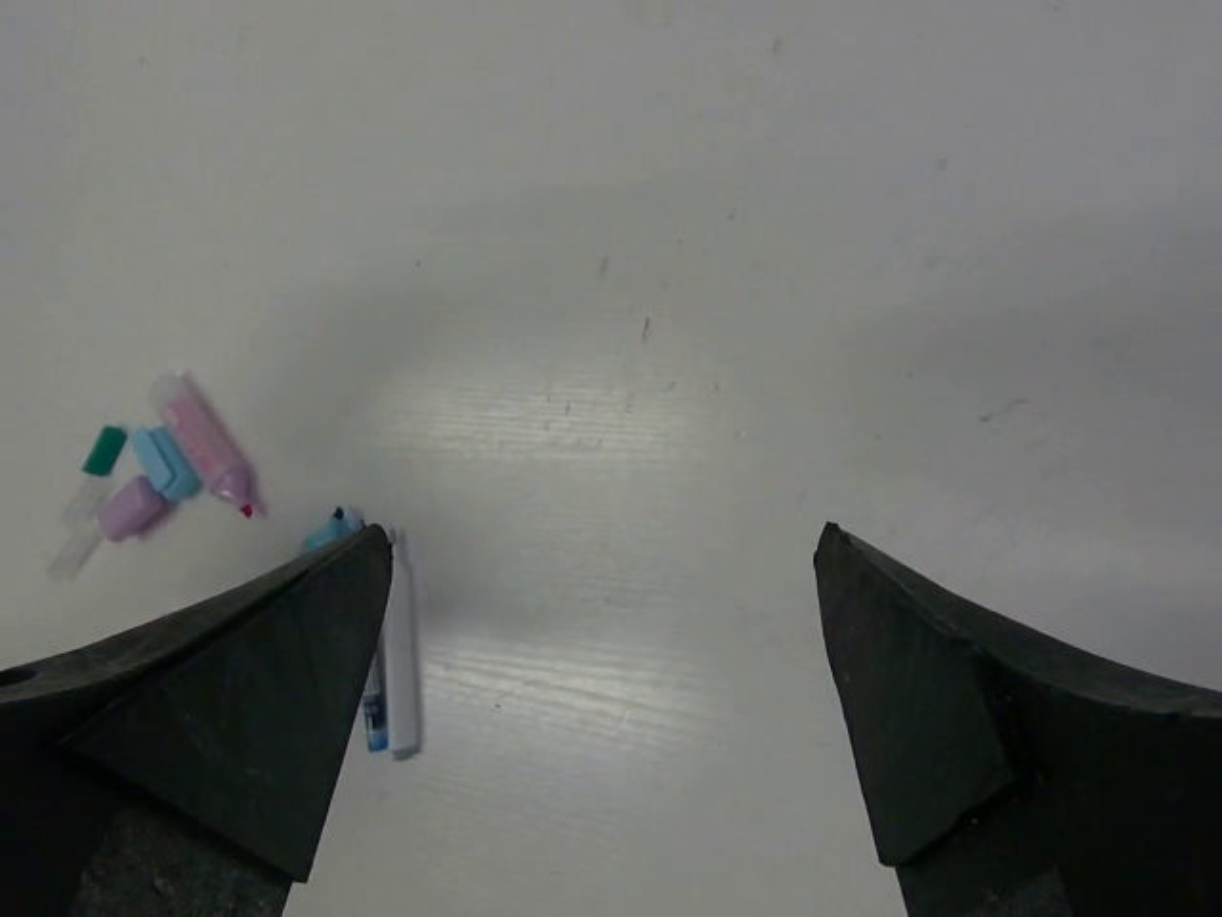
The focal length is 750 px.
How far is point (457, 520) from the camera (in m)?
0.37
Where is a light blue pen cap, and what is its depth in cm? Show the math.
Pixel: (172, 476)
Endpoints: (140, 429), (186, 497)
Apparent size = sqrt((186 - 140)**2 + (497 - 429)**2) = 82 px
True size ~ 4.7 cm
Distance from the camera = focal length * true size / apparent size = 750 * 4.7 / 82 = 43.0 cm
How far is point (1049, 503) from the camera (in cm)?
27.9
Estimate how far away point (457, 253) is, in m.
0.37
